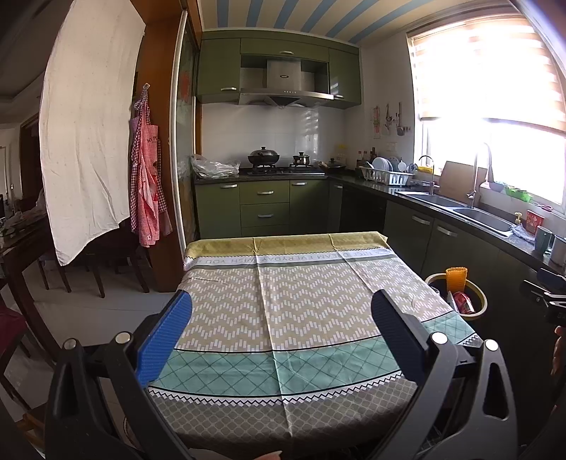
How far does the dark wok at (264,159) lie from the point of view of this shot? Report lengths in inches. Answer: Maybe 80.6 in.
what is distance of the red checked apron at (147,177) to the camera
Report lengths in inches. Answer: 45.4 in.
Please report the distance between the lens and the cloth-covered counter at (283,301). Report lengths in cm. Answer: I'd estimate 43.6 cm.
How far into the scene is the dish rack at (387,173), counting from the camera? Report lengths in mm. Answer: Close to 1535 mm.
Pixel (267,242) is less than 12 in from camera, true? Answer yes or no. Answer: No
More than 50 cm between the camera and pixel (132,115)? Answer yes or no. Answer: Yes
